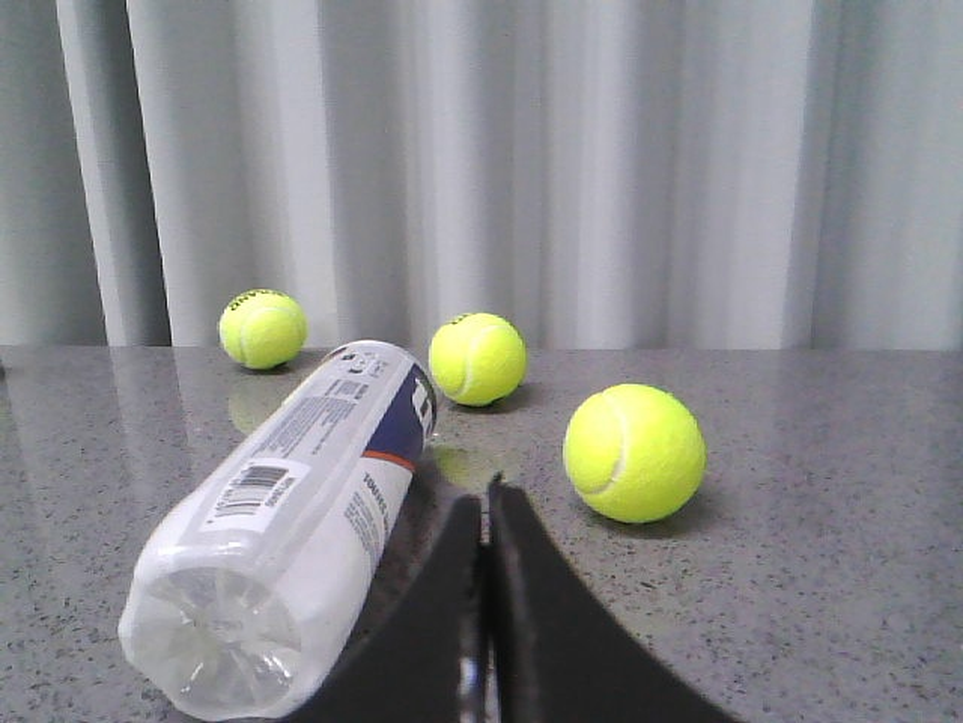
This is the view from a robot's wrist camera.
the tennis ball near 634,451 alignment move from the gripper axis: 6.6 centimetres right and 9.0 centimetres down
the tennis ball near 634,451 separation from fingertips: 22.6 centimetres
